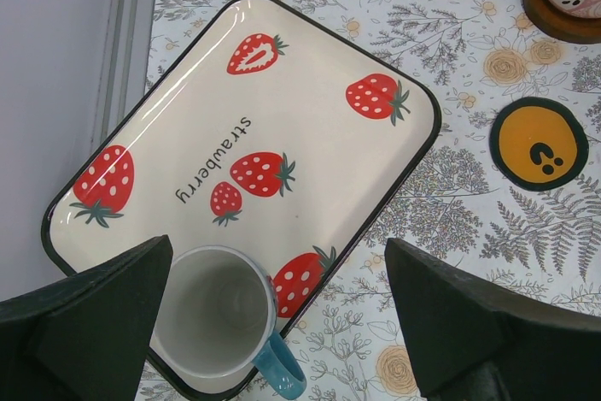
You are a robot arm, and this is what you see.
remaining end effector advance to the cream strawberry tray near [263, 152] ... 19.1 centimeters.
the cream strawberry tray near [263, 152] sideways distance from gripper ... Left 1.7 centimeters.
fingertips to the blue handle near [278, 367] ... 12.7 centimeters.
